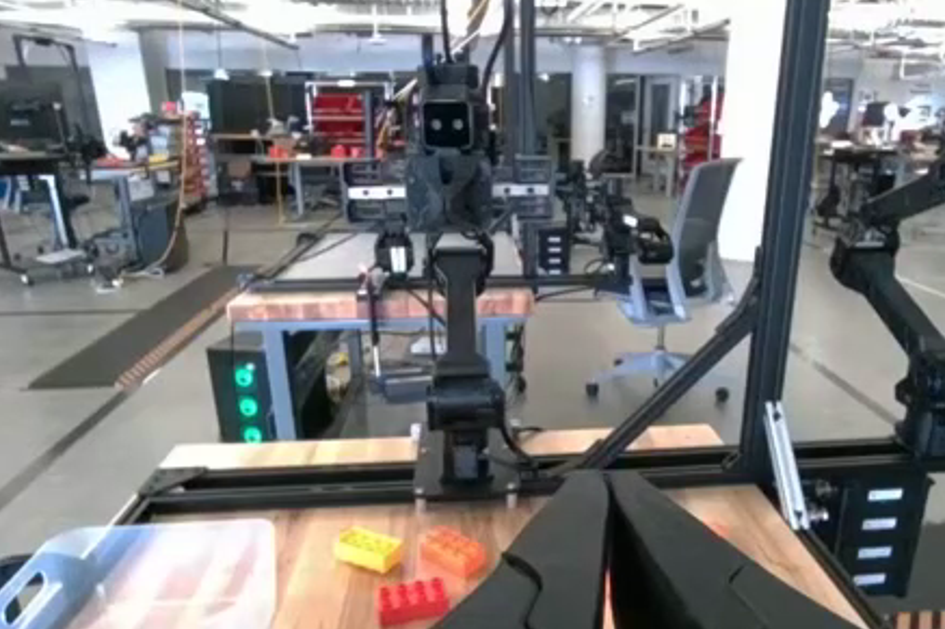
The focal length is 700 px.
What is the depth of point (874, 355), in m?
3.66
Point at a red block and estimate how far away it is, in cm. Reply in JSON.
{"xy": [414, 601], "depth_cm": 62.8}
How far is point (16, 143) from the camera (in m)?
4.75
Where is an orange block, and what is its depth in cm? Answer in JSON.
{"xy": [453, 552], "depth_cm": 70.0}
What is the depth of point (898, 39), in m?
4.76
